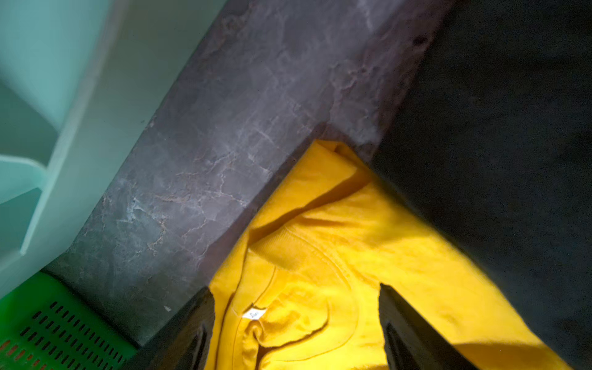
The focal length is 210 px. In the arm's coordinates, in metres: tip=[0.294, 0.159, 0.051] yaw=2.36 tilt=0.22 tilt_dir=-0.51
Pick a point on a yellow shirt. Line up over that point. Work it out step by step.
Yellow shirt: at (331, 239)
Where the gripper would land: (302, 260)
Gap right in the picture ~ 0.015 m
Gap up in the picture ~ 0.015 m
Picture right, in the arm's axes = (cos(yaw), sin(yaw)) = (cos(2.36), sin(2.36)) = (-0.710, 0.704)
Picture up, in the arm's axes = (-sin(yaw), cos(yaw)) = (-0.704, -0.710)
Move = gap right * picture right + gap up * picture up = 0.015 * (-0.710, 0.704) + 0.015 * (-0.704, -0.710) = (-0.021, 0.000) m
Goal = tip + move = (0.294, 0.159) + (-0.021, 0.000) = (0.273, 0.159) m
Distance to move = sqrt((-0.021)**2 + 0.000**2) = 0.021 m
Lined up before moving (within 0.02 m)? 0.021 >= 0.02, so no
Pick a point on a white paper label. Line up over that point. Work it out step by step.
White paper label: at (253, 314)
Where the gripper would land: (302, 260)
Gap right in the picture ~ -0.034 m
Gap up in the picture ~ -0.062 m
Picture right, in the arm's axes = (cos(yaw), sin(yaw)) = (cos(2.36), sin(2.36)) = (-0.710, 0.704)
Picture up, in the arm's axes = (-sin(yaw), cos(yaw)) = (-0.704, -0.710)
Move = gap right * picture right + gap up * picture up = -0.034 * (-0.710, 0.704) + (-0.062) * (-0.704, -0.710) = (0.068, 0.020) m
Goal = tip + move = (0.294, 0.159) + (0.068, 0.020) = (0.362, 0.179) m
Distance to move = sqrt(0.068**2 + 0.020**2) = 0.071 m
Lined up before moving (within 0.02 m)? 0.071 >= 0.02, so no
